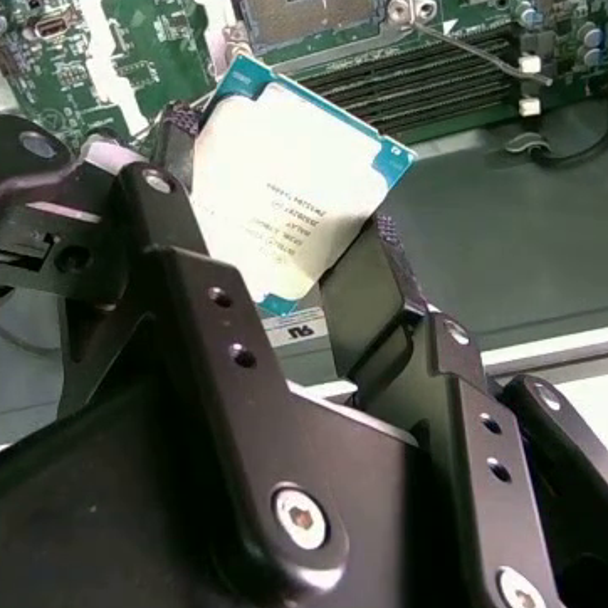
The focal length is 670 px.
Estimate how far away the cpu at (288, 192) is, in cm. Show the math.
Actual span ≈ 4.2 cm
Edge pixels: (201, 127), (352, 240)
Span in pixels = √((352 - 201)² + (240 - 127)²) = 189 px
Depth = focal length × actual span / span in pixels = 670 × 4.2 / 189 = 14.9 cm
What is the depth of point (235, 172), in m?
0.144
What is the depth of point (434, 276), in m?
0.251
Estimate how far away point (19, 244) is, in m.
0.105
